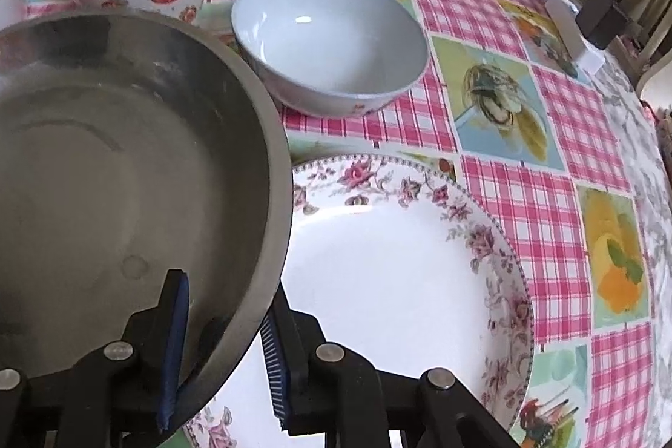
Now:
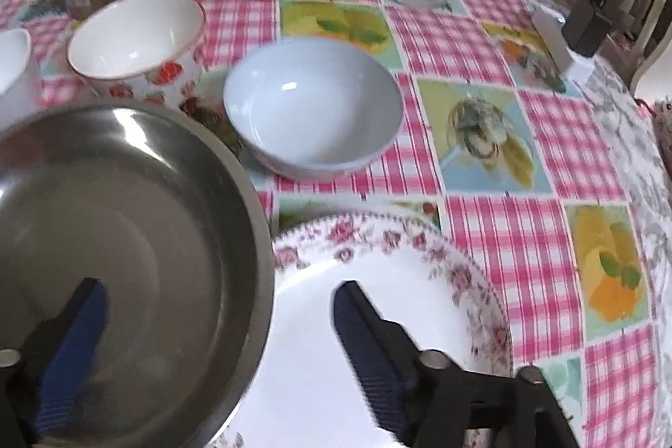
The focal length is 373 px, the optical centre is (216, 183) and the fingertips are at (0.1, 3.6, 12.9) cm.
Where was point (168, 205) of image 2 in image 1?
[157, 126]
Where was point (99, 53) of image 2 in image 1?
out of view
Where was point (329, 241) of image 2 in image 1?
[341, 184]
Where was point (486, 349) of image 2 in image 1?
[504, 323]
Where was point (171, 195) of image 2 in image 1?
[162, 114]
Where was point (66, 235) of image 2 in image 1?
[35, 153]
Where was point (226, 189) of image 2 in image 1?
[232, 100]
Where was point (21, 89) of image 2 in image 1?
[4, 8]
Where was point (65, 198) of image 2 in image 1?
[38, 114]
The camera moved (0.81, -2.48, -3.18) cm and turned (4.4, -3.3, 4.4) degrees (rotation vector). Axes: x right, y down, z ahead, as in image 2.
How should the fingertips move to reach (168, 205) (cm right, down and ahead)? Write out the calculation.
In image 1: (157, 126)
Lens distortion: small
Corrected for the turn = (157, 126) rotated by (-4.4, 3.3, -4.4) degrees = (176, 159)
Shift in y = 159 - 205 = -46 px
Pixels from centre = 159 - 183 = -24 px
Depth = (focal length * move down - pixels from centre * move ahead) / shift = (373 * (-2.48) - (-24) * (-3.18)) / (-46) = (-925.04 - 76.32) / (-46) = -1001.36 / (-46) = 21.8 cm
Right of the camera = (x - centre x) * depth / focal length = (168 - 216) * 21.8 / 373 = -2.8 cm
Down from the camera = (y - centre y) * depth / focal length = (205 - 183) * 21.8 / 373 = 1.3 cm
From the fingertips = (right, down, depth) - fingertips = (-2.8, 1.3, 21.8) - (0.1, 3.6, 12.9) = (-2.9, -2.3, 8.9) cm
Would the fingertips close on that exact spot? no
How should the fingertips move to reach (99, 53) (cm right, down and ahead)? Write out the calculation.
In image 1: out of view, so can't triangulate
Estimated depth ~ 29.6 cm
Right of the camera ~ -10.0 cm
Down from the camera ~ -11.2 cm
From the fingertips = (right, down, depth) - fingertips = (-10.0, -11.2, 29.6) - (0.1, 3.6, 12.9) = (-10.1, -14.8, 16.7) cm
Would the fingertips close on that exact spot? no
